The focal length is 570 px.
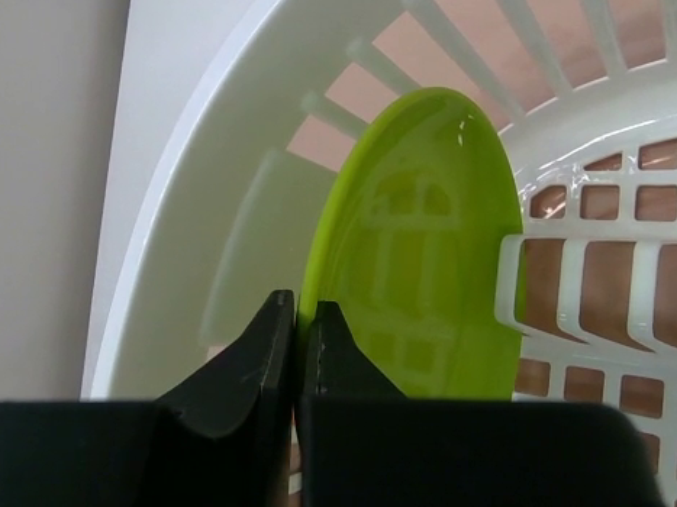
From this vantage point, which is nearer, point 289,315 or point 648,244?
point 289,315

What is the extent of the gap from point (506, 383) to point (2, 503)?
0.22 metres

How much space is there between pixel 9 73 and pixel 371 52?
350 millimetres

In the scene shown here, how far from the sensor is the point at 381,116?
150 millimetres

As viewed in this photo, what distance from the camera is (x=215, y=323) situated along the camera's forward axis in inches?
7.71

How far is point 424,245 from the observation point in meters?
0.19

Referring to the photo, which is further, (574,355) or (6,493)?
(574,355)

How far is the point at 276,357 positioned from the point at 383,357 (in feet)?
0.29

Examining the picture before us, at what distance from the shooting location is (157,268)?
0.573 feet

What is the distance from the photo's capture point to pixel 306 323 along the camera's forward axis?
0.417 ft

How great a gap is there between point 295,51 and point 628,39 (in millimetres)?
126

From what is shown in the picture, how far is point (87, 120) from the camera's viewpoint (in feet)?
1.52

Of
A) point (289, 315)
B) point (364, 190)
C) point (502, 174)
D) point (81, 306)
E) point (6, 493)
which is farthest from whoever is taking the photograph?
point (81, 306)

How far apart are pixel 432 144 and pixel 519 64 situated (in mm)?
60

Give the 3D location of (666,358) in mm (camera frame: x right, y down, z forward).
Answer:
(129, 41, 225)

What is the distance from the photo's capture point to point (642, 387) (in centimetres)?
23.3

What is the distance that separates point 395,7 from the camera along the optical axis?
16.7 cm

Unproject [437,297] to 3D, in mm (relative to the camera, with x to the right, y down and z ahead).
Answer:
(35, 16, 203)

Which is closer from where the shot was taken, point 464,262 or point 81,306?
point 464,262

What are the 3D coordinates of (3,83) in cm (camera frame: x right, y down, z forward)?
(-24.4, -12.4, 40.6)

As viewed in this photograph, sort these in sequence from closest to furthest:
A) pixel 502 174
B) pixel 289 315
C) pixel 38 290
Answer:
pixel 289 315
pixel 502 174
pixel 38 290

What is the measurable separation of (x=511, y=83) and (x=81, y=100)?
36.7cm

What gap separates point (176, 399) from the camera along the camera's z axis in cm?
8.1
